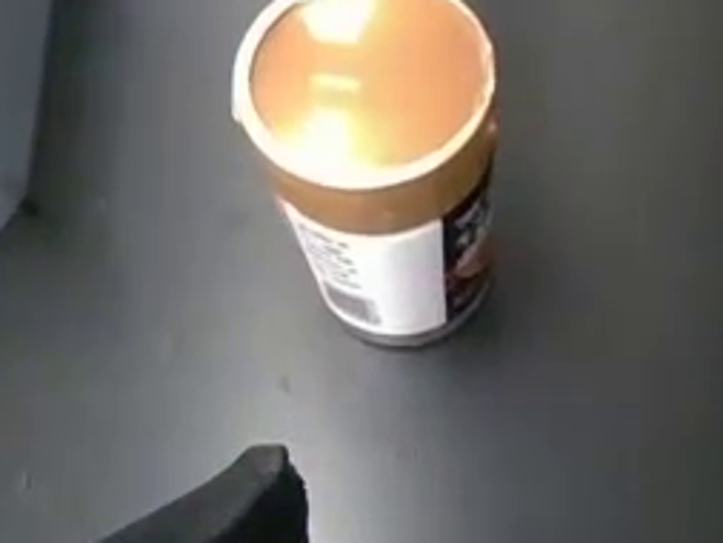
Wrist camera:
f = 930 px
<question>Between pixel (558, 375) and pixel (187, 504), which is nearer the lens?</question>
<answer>pixel (187, 504)</answer>
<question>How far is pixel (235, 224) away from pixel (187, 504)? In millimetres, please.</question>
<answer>249</answer>
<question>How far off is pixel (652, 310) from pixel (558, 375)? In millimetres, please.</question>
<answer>40</answer>
